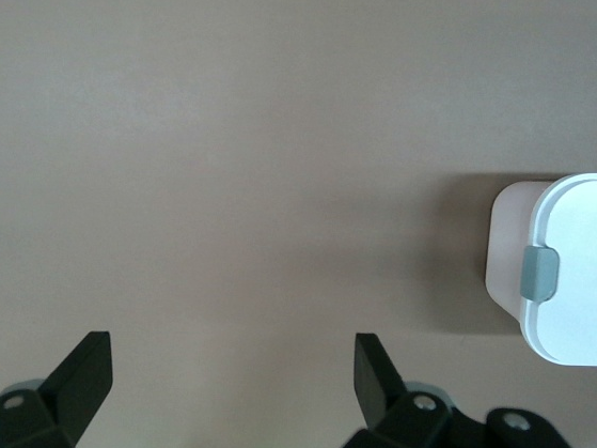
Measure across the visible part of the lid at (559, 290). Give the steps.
Real span ~ 22.6 cm
Edges: (559, 181), (559, 362)
Span in pixels = 362 - 181 = 181 px
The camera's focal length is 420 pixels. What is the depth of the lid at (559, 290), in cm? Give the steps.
Distance from the camera = focal length * real span / span in pixels = 420 * 22.6 / 181 = 52.4 cm
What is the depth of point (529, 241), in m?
0.492
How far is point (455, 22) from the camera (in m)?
0.595
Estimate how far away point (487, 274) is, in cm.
62.6
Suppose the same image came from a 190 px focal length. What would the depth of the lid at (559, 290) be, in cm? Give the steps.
Distance from the camera = focal length * real span / span in pixels = 190 * 22.6 / 181 = 23.7 cm
